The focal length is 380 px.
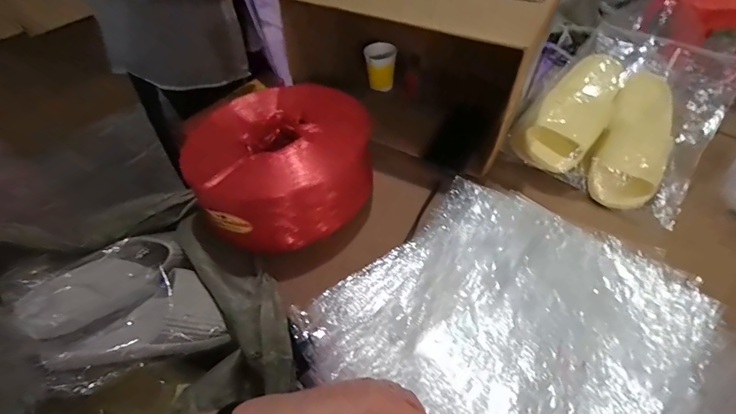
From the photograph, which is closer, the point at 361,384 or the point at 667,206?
the point at 361,384

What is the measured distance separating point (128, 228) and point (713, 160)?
1014mm

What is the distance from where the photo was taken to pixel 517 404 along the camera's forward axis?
16.15 inches

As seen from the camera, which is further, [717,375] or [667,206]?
[667,206]

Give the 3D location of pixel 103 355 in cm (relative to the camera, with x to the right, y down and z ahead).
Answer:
(-32.0, 18.0, 45.7)

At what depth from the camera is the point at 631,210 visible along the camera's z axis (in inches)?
24.07

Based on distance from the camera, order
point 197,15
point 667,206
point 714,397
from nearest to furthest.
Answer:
point 714,397
point 667,206
point 197,15

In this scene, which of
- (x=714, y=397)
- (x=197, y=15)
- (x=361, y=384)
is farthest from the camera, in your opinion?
(x=197, y=15)

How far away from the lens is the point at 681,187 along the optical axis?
614mm

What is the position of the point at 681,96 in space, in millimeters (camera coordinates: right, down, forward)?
(545, -192, 656)

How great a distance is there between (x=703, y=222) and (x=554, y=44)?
53.1 centimetres

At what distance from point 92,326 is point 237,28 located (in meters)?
0.677

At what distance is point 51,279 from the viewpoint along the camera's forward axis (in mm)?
495

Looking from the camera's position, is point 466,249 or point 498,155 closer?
point 466,249

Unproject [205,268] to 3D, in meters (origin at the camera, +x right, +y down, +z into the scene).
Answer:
(-0.225, 0.084, 0.521)

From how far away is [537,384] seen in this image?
0.423 m

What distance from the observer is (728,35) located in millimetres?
1947

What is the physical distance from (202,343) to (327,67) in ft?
1.900

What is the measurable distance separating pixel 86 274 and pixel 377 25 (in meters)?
0.663

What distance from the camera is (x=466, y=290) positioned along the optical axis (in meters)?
0.498

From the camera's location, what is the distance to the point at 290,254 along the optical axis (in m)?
0.580

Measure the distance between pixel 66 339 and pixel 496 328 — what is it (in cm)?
53.1

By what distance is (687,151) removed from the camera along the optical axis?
62.0 cm
